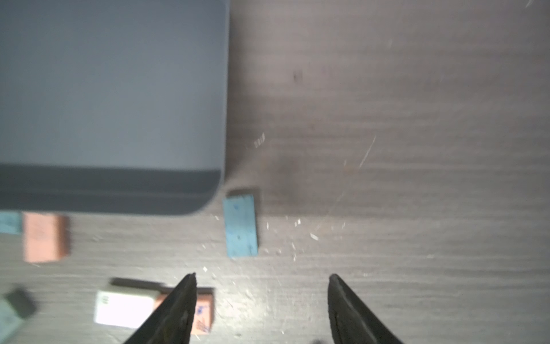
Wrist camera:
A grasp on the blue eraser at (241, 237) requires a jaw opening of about 2.6 centimeters.
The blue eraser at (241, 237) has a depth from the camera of 16.1 centimeters.
